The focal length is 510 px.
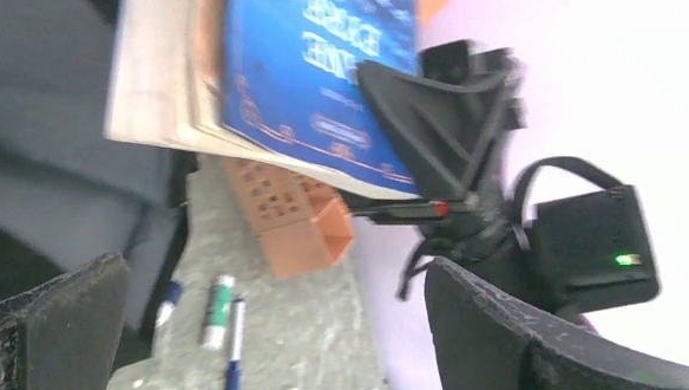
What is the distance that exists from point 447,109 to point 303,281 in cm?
48.9

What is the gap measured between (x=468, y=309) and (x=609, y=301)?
0.238 metres

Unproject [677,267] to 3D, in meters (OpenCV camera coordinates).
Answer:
(0.439, 0.097, 0.713)

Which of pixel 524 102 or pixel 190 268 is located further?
pixel 524 102

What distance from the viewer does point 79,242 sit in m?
0.406

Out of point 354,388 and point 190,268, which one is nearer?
point 190,268

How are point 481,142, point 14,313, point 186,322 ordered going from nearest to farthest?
1. point 14,313
2. point 481,142
3. point 186,322

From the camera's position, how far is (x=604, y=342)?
0.088 m

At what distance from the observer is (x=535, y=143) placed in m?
0.802

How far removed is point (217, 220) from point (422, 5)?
1.454 feet

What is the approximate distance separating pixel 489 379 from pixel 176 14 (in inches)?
5.98

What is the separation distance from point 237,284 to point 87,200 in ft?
0.734

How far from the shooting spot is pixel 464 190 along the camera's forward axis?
262 mm

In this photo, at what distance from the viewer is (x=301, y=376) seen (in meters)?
0.659

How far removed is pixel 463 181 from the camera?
0.261m

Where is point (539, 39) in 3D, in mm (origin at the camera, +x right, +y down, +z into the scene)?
(293, -234, 800)

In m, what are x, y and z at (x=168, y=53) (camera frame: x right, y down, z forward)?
(-0.063, -0.050, 0.176)

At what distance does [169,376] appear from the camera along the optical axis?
476mm

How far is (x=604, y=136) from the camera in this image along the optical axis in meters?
0.757

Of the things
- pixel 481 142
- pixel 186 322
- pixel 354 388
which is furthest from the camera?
pixel 354 388

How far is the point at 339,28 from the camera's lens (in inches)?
8.68

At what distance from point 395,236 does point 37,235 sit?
0.627 metres
